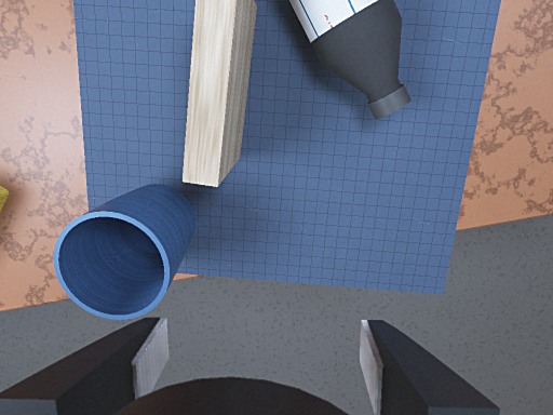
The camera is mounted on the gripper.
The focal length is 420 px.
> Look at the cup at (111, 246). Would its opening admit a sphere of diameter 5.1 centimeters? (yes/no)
Yes.
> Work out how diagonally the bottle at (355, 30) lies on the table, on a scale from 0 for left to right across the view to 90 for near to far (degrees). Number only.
61
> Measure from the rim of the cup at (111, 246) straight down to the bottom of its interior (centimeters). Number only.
9.8
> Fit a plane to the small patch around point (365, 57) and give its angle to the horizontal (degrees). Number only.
30
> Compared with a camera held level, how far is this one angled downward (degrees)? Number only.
73
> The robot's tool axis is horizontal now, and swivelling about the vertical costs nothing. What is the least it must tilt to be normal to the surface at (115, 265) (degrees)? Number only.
4
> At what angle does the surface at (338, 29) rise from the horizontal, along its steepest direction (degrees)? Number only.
26
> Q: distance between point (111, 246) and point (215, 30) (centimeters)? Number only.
21.3
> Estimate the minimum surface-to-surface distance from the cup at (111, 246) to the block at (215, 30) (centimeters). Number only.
4.2
